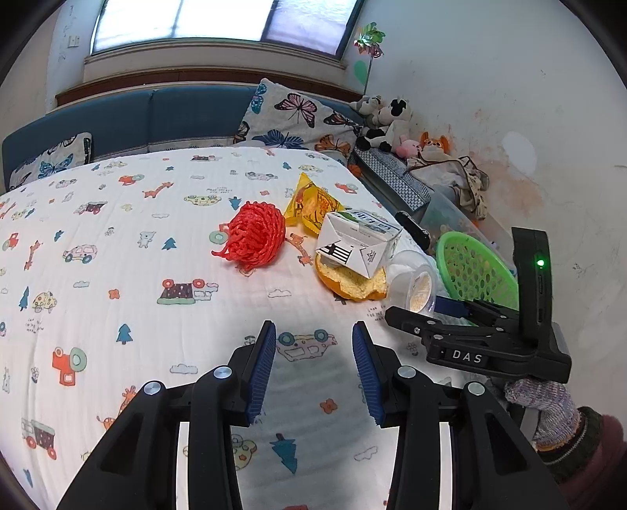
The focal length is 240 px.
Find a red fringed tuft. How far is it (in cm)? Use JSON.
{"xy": [255, 231], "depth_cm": 20.9}
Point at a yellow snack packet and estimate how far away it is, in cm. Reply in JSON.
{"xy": [310, 202], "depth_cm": 28.0}
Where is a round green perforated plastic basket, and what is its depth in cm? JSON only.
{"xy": [473, 273], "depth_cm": 46.6}
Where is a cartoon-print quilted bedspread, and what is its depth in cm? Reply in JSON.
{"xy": [116, 294], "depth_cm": 16.7}
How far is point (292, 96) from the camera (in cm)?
91.8
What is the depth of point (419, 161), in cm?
99.4
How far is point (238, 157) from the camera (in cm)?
40.1
